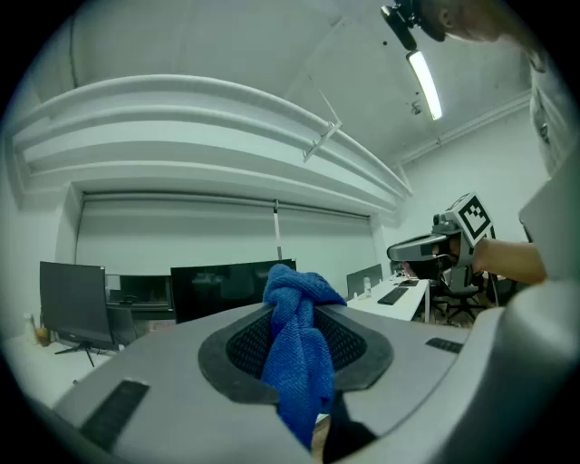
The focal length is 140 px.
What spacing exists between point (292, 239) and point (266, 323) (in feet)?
4.127

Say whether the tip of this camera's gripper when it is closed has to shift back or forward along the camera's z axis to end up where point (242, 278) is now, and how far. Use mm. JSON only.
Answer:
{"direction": "forward", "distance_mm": 515}

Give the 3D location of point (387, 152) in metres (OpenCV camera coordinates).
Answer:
(2.009, -1.691, 2.288)

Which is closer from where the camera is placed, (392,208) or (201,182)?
(201,182)

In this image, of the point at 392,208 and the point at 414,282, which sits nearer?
the point at 414,282

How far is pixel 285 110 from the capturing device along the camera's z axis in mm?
654

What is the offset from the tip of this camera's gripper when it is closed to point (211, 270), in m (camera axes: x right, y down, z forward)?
(-0.377, 0.120, 0.456)

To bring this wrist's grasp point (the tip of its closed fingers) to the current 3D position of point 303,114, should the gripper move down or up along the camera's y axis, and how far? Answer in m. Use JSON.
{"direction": "up", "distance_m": 0.793}

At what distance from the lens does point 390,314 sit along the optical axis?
2.334 feet

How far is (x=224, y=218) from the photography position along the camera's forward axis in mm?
1066

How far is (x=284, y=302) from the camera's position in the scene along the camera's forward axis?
9.7 cm

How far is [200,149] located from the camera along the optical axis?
801mm

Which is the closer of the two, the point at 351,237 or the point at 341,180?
the point at 341,180

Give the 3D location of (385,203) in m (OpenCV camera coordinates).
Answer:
(1.695, -0.535, 2.165)

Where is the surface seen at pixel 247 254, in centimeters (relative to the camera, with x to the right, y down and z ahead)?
(-36.3, 17.6, 109.5)

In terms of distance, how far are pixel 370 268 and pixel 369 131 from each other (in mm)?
2200

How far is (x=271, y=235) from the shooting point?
4.090 ft

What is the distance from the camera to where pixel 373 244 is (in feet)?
6.972

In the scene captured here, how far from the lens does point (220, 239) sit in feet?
3.321

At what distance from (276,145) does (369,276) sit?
1679 mm

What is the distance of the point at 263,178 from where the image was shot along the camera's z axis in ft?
3.592

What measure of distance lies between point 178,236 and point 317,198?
4.290 feet

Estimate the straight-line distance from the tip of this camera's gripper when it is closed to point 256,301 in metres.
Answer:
0.621

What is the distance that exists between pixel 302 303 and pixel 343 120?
2441 millimetres

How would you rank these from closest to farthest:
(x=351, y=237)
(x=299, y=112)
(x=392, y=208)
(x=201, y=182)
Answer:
(x=299, y=112), (x=201, y=182), (x=351, y=237), (x=392, y=208)

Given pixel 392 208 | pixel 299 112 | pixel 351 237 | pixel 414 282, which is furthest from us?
pixel 392 208

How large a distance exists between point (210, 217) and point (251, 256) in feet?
1.522
